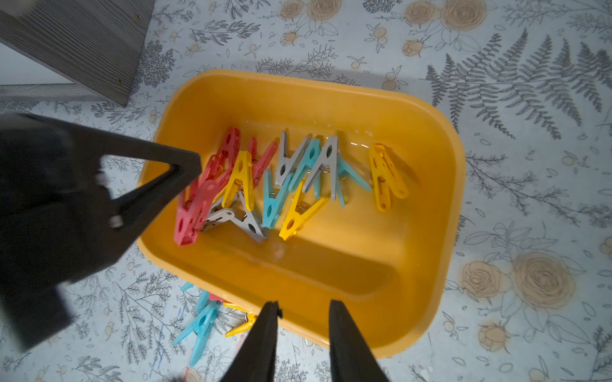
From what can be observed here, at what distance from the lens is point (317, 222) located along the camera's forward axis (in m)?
0.213

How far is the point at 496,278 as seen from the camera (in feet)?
0.568

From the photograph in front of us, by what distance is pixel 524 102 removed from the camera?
19.0 centimetres

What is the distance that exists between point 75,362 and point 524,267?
18.48 inches

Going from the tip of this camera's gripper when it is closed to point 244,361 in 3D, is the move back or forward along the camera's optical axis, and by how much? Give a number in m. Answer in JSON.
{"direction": "back", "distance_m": 0.033}

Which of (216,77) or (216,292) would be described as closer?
(216,292)

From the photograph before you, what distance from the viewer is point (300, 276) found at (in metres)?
0.205

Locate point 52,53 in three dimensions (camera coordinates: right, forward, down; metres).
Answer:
(-0.277, 0.237, -0.142)

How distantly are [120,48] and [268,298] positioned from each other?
1.206 ft

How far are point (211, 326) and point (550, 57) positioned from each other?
0.396 meters

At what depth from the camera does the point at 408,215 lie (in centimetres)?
19.4

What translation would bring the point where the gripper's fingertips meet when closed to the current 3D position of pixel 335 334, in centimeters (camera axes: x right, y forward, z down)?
(1.1, -1.7, -0.2)

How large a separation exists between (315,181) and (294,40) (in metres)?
0.171

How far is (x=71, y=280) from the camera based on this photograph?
0.089 m

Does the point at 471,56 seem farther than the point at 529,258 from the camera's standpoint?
Yes

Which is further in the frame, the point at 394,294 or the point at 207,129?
the point at 207,129

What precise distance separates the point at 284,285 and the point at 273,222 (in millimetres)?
57

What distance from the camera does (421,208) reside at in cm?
18.5

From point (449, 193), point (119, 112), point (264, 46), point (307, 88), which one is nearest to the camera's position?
point (449, 193)

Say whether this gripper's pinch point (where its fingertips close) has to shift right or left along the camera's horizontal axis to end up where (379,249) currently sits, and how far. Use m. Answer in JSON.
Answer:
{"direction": "right", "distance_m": 0.069}

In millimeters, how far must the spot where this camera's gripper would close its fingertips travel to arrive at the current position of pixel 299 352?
135

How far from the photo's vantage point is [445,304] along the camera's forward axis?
0.178 metres

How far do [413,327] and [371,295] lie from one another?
0.063 meters

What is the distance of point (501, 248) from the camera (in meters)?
0.176

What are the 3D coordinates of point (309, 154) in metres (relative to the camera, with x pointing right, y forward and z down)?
(0.007, 0.216, -0.034)

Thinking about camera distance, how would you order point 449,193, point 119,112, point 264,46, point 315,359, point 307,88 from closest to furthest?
point 449,193 < point 307,88 < point 315,359 < point 264,46 < point 119,112

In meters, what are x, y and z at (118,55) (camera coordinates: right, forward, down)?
(-0.252, 0.292, -0.172)
